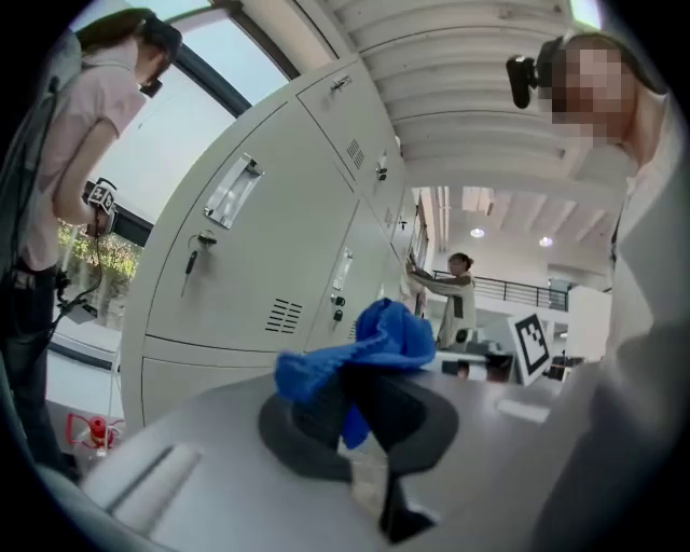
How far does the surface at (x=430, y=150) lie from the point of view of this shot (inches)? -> about 54.5 in
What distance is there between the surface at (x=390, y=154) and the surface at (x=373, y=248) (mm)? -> about 417 mm
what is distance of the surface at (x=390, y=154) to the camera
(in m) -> about 0.566 m
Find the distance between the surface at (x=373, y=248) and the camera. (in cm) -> about 54.2 cm
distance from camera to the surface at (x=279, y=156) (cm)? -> about 22.5 cm
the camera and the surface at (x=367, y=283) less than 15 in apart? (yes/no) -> no
